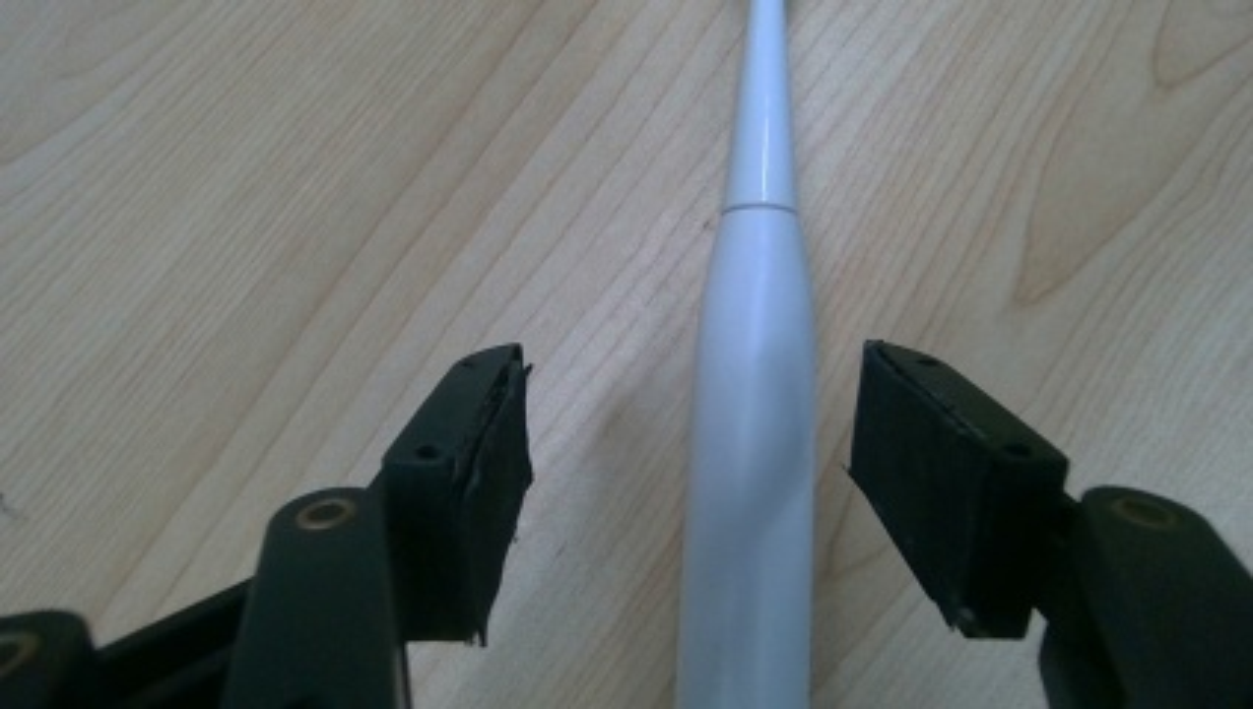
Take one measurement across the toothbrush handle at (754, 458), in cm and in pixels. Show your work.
Physical size ≈ 2.3 cm
Opposite edges: (693, 456), (814, 460)
Apparent size = √((814 − 693)² + (460 − 456)²) = 121 px
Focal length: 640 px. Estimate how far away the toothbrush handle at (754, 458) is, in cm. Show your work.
Distance = focal length × physical size / apparent size = 640 × 2.3 / 121 = 12.2 cm
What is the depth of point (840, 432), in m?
0.137
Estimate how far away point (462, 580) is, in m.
0.072
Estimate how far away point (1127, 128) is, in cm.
13.6
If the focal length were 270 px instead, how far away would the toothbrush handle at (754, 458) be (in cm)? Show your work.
Distance = focal length × physical size / apparent size = 270 × 2.3 / 121 = 5.1 cm
